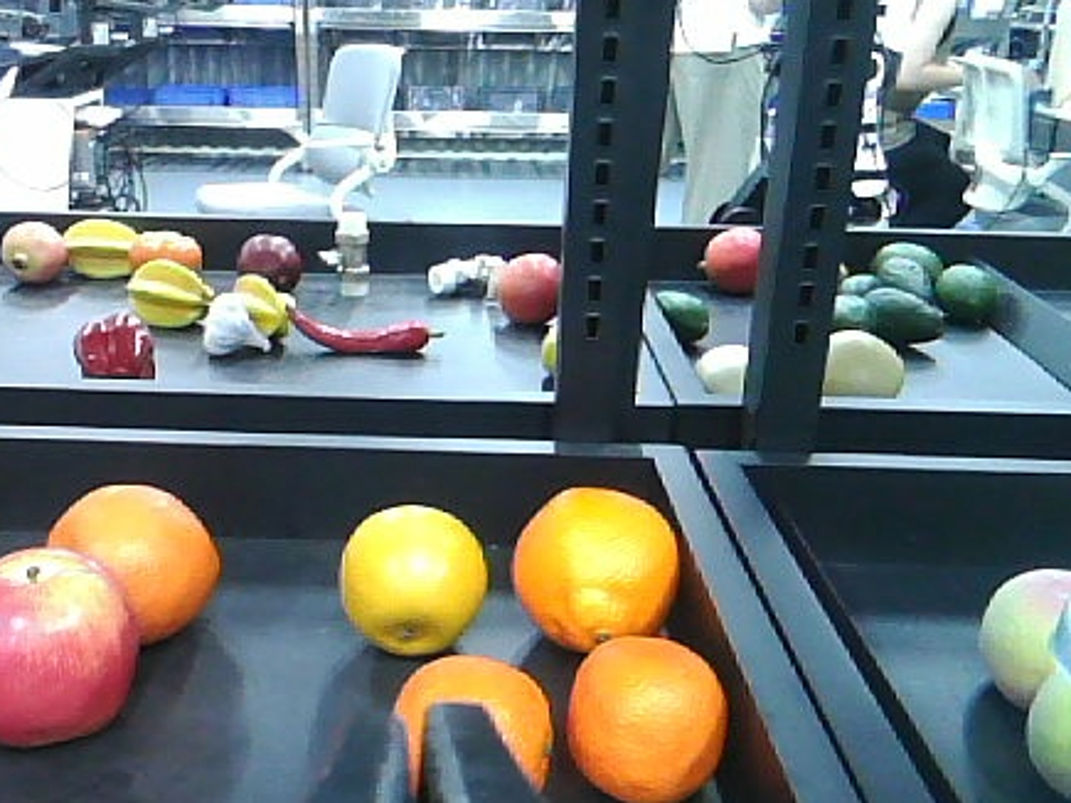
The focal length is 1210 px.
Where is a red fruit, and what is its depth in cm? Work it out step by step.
Position in the image: (730, 264)
Endpoints: (726, 290), (734, 227)
Apparent span = √((734 − 726)² + (290 − 227)²) = 64 px
Actual span ≈ 7.7 cm
Depth = focal length × actual span ÷ apparent span = 1210 × 7.7 ÷ 64 = 145.6 cm
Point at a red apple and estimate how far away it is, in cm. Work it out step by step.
Position in the image: (35, 636)
Endpoints: (36, 548), (36, 745)
Apparent span = 745 − 548 = 197 px
Actual span ≈ 9.7 cm
Depth = focal length × actual span ÷ apparent span = 1210 × 9.7 ÷ 197 = 59.6 cm
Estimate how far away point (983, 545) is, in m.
0.813
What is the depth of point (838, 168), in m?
0.758
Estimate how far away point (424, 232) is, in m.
1.557
